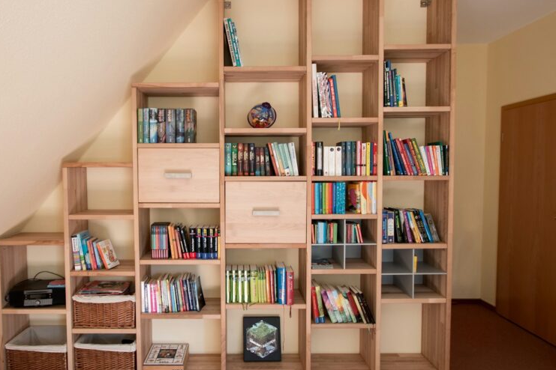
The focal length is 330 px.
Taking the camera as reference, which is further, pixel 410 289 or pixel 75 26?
pixel 410 289

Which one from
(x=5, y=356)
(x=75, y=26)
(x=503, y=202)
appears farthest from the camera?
(x=503, y=202)

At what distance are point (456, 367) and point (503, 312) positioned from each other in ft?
3.93

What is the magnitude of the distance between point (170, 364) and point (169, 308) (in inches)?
14.7

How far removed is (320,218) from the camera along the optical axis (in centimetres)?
214

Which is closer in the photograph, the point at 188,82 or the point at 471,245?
the point at 188,82

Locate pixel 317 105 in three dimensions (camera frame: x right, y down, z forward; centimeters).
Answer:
(24, -51, 213)

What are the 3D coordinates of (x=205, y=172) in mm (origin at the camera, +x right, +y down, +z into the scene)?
(-464, -78, 2012)

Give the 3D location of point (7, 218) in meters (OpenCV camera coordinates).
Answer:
(-1.72, 0.21, 1.91)

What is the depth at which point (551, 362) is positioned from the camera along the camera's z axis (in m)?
2.66

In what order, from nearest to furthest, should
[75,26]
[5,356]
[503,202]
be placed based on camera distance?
[75,26]
[5,356]
[503,202]

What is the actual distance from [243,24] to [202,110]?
2.22 ft

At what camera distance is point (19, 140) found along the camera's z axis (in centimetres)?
147

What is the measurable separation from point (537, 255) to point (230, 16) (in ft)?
10.3

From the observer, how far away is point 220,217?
6.99 feet

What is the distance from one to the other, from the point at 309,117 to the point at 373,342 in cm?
152

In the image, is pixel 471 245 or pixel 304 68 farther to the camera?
pixel 471 245

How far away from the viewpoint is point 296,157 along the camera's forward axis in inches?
86.9

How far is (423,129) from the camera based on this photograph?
2.49 metres

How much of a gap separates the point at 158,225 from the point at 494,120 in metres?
3.29

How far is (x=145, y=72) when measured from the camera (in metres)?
2.15

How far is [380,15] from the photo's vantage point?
2095 millimetres

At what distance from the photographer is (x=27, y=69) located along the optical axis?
1.21 m
